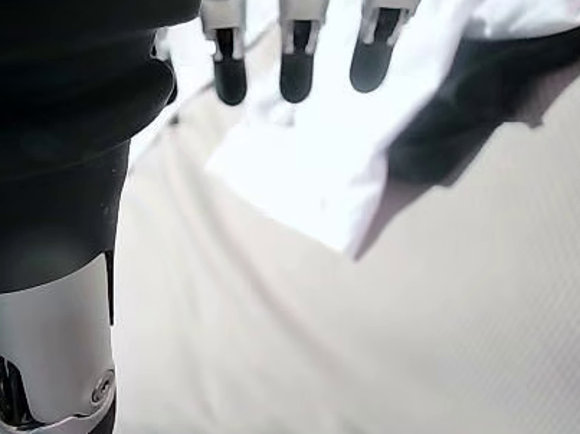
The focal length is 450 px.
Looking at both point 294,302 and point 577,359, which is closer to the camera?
point 577,359

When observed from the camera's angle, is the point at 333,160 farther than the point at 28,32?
Yes

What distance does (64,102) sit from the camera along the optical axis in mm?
57

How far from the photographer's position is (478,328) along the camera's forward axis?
25.6 cm

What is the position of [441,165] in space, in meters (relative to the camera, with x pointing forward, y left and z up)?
(0.283, -0.089, 0.031)

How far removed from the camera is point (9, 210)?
63 millimetres

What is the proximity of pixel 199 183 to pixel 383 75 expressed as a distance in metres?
0.350

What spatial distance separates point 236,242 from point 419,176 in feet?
0.576

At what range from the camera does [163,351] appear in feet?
1.469

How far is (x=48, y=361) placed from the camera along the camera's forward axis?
0.260ft

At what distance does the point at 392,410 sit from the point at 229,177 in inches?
9.89

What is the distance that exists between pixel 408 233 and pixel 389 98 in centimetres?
8.2

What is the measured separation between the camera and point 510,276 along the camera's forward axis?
24.8cm

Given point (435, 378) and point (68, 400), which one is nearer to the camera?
point (68, 400)

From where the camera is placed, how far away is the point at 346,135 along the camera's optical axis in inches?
12.25

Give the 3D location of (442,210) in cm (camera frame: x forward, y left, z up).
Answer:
(27.8, -8.8, 0.5)

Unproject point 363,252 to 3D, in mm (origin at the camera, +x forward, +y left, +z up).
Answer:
(308, -48, -22)

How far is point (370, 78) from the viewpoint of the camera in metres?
0.159

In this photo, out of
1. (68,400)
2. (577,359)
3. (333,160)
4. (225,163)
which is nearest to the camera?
(68,400)

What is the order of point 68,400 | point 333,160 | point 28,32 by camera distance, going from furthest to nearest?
point 333,160 → point 68,400 → point 28,32

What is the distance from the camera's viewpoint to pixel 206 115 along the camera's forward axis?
1.746 ft

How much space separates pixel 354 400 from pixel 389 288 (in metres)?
0.083

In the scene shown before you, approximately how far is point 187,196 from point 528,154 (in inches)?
13.24
